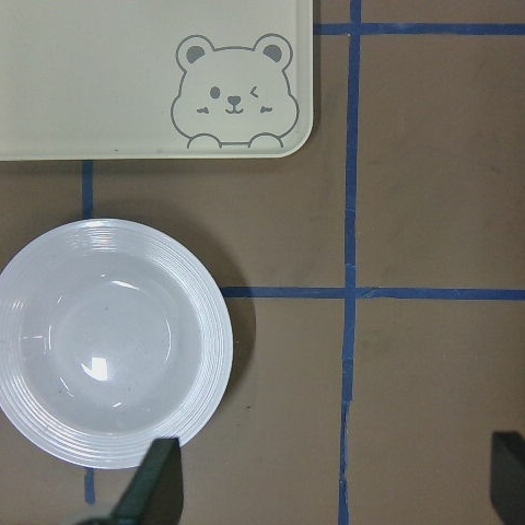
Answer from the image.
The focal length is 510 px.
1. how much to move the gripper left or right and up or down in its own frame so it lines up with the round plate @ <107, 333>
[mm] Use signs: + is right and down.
(-187, 42)
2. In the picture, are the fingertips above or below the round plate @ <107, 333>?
below
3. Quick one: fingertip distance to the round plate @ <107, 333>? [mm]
363
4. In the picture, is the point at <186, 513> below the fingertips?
yes
